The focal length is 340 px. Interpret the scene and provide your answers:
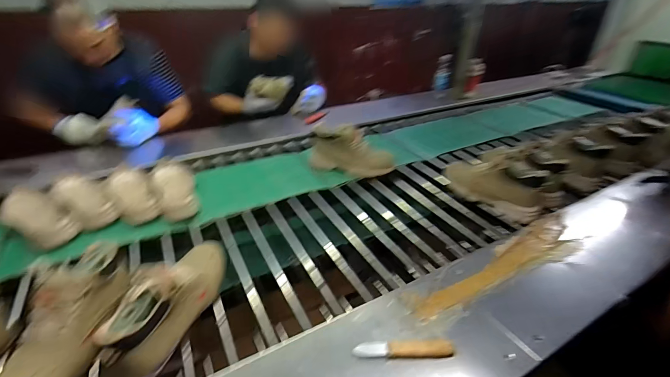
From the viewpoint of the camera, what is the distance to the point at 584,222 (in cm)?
121.5

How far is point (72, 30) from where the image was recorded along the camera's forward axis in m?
1.033

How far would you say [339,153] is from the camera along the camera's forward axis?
3.580 ft

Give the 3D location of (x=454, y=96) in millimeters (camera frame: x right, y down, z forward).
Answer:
(621, -477, 1760)

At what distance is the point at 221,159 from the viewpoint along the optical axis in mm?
1201

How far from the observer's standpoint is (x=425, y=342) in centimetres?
55.5

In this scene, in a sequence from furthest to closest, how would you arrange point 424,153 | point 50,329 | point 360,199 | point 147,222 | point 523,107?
point 523,107 → point 424,153 → point 360,199 → point 147,222 → point 50,329

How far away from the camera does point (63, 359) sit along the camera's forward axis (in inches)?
20.42

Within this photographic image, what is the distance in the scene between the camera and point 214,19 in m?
1.401

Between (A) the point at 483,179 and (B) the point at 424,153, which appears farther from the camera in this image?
(B) the point at 424,153

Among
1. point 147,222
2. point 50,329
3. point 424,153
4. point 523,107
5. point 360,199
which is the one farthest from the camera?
point 523,107

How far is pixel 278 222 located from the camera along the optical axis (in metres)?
0.893

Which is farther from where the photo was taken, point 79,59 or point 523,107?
point 523,107

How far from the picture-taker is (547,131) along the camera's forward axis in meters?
1.322

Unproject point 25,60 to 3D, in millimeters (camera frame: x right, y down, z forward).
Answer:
(-971, -401, 1060)

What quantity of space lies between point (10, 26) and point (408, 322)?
4.504ft

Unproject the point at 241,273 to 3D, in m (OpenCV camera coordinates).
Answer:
(-0.205, 0.186, 0.736)

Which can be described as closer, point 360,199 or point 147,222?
point 147,222

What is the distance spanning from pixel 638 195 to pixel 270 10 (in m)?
1.492

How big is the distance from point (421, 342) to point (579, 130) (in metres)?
1.082

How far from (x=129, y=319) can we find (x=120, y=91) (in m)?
1.062

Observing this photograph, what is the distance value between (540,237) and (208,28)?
1.424 meters

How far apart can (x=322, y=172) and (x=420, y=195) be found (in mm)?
325
